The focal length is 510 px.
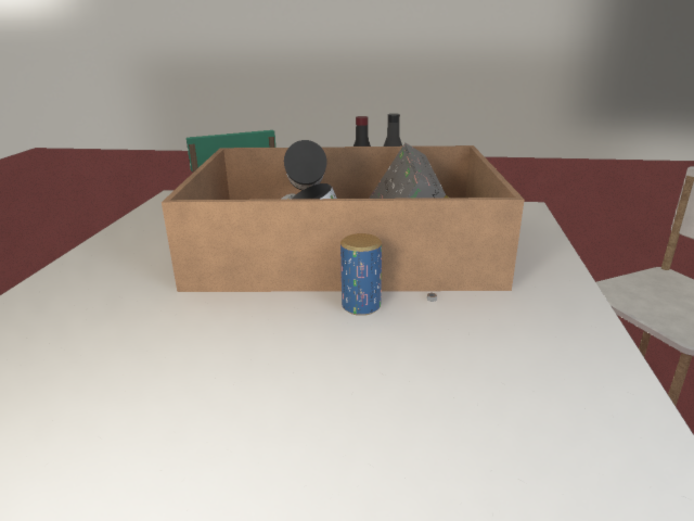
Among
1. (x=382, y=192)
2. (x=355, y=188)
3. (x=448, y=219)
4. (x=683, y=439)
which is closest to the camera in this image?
(x=683, y=439)

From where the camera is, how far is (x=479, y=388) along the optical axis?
2.184 feet

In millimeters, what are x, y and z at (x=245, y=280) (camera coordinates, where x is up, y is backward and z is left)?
(-36, -904, 181)

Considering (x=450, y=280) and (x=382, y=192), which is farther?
(x=382, y=192)

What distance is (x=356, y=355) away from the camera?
0.734 m

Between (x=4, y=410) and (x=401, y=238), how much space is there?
614 mm

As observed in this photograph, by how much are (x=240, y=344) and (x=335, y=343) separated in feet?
0.472

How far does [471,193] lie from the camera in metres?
1.171

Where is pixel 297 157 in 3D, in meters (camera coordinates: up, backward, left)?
(0.180, -0.892, 0.087)

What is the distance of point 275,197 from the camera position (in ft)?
4.078

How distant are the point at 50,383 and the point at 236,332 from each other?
25.9 cm

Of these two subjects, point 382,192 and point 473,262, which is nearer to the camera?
point 473,262

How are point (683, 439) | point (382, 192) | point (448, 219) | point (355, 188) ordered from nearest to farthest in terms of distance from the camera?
point (683, 439) → point (448, 219) → point (382, 192) → point (355, 188)

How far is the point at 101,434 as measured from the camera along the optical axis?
1.966 ft

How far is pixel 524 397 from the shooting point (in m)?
0.647

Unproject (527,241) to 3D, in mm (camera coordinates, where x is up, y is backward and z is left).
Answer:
(41, -1102, -392)

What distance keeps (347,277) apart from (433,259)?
0.167 meters

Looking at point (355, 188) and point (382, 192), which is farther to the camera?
point (355, 188)

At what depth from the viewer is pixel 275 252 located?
87.9 centimetres

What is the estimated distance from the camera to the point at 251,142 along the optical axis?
2464 millimetres

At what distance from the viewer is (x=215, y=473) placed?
1.788ft

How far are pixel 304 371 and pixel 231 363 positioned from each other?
0.353 ft

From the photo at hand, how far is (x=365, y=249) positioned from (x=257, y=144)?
1.845 m
